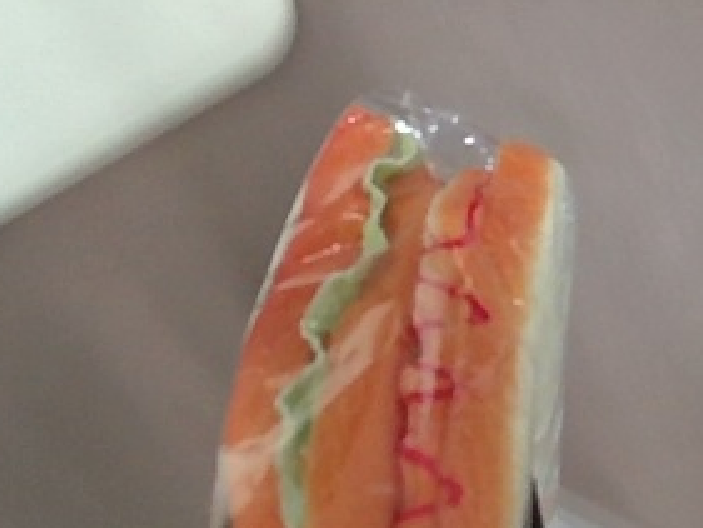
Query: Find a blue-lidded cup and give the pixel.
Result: I can't find the blue-lidded cup in this picture.
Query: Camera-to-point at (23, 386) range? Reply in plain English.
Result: Approximately 535 millimetres.
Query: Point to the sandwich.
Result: (394, 451)
